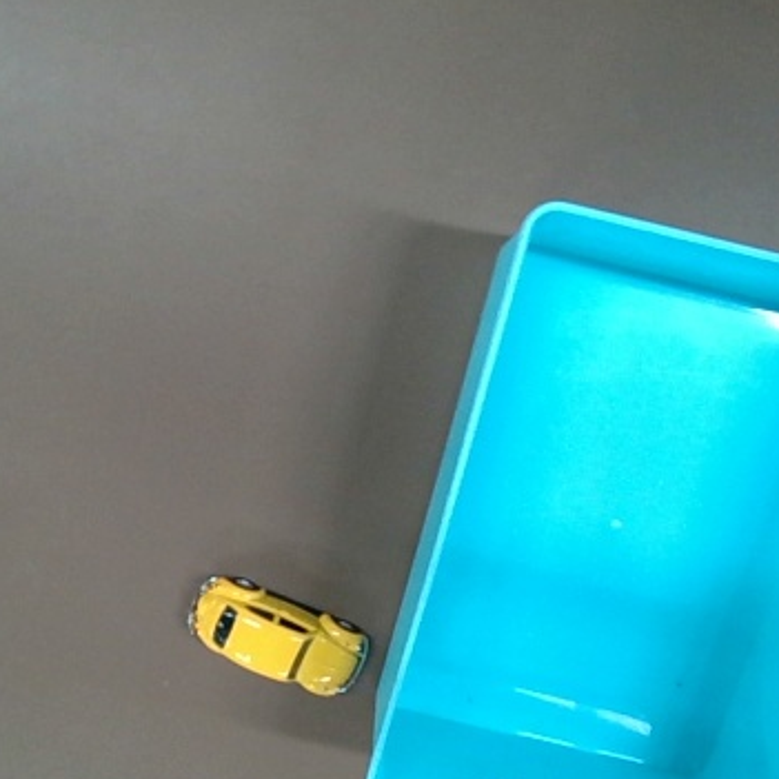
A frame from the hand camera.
How long does the car measure from end to end?
=> Around 11.2 cm
Compared to 9 cm, is the car wider? Return a boolean.
=> False
How far does the bin at (444, 522) sit from the car at (278, 638)?
=> Around 14.5 cm
What's the depth of the bin in this frame?
=> Around 42.3 cm
